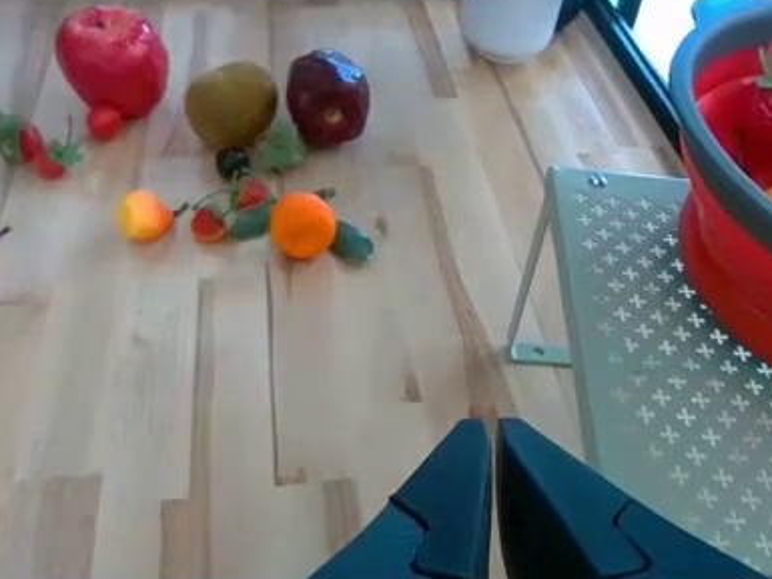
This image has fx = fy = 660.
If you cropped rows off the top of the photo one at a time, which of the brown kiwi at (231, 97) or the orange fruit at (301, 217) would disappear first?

the brown kiwi

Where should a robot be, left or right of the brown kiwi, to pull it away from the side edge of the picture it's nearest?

right

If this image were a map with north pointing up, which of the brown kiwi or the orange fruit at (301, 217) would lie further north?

the brown kiwi

